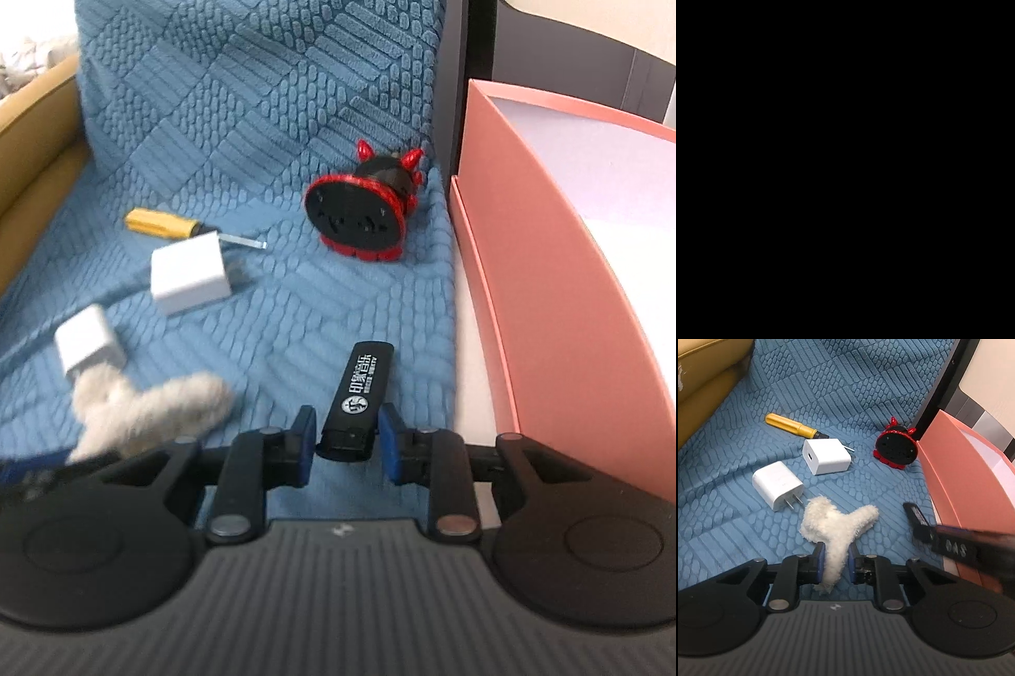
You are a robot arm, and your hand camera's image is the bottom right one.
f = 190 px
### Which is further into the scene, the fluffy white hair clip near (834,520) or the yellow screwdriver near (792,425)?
The yellow screwdriver.

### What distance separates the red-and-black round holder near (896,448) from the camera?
Approx. 322 millimeters.

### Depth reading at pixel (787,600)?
Approx. 64 millimeters.

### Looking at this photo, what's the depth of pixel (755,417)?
Approx. 303 millimeters.

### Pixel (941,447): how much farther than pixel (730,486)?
Approx. 123 millimeters.

